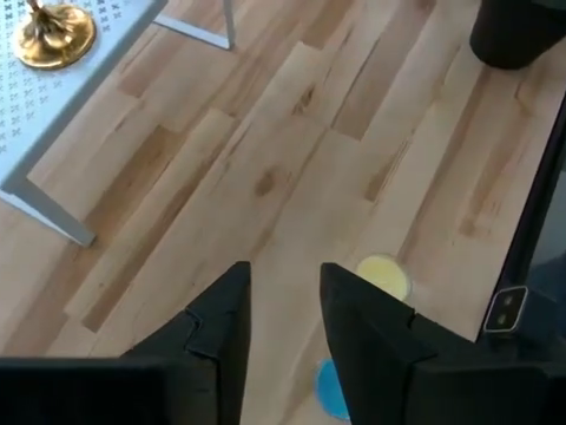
- Tell me the distance from the viewpoint to the spot at pixel (196, 340). Answer in m.
- 0.062 m
- For this image, is the spot at pixel (474, 113) less than 1 m away from the camera? True or false?
- true
- How far are the spot at pixel (56, 99) and the spot at pixel (38, 235) from each other, in m?
- 0.188 m
- In terms of distance from the camera, by what margin does the spot at pixel (0, 198) exceed the spot at pixel (58, 103), in m?
- 0.133 m
- Figure out the depth difference between the spot at pixel (560, 190) and the closer spot at pixel (56, 99)
Answer in m.
- 0.166 m
